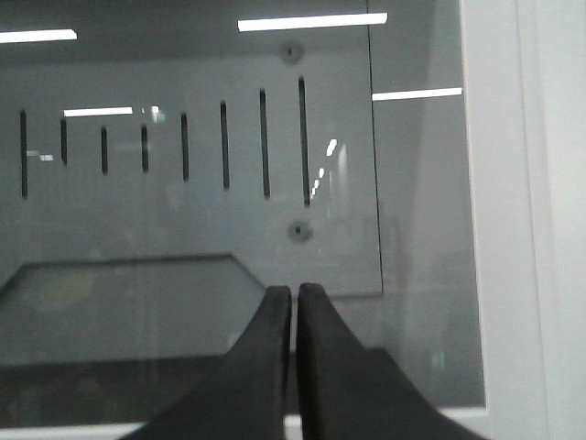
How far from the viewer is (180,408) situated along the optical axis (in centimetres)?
6.6

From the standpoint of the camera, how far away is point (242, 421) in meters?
0.061

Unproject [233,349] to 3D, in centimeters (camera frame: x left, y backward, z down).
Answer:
(1.1, -8.2, 2.6)

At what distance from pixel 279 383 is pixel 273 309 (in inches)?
1.11

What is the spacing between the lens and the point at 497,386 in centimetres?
41.1

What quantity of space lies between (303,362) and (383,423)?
0.043m

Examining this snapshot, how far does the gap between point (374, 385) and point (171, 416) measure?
0.031m

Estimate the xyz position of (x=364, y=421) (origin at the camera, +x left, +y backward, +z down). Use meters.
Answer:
(-0.009, -0.062, 0.029)

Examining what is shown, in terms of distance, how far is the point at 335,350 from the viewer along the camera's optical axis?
8.4cm

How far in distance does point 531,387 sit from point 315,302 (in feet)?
1.304

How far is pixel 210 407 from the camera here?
0.065 metres

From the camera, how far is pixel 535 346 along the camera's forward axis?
1.231 feet

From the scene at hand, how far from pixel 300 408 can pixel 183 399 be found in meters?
0.050

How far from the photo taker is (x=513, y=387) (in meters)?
0.412

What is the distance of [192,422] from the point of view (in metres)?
0.061

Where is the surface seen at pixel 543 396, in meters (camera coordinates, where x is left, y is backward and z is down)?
(-0.224, -0.417, 0.172)

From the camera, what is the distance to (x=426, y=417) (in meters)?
0.064

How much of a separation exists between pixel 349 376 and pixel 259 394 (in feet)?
0.052
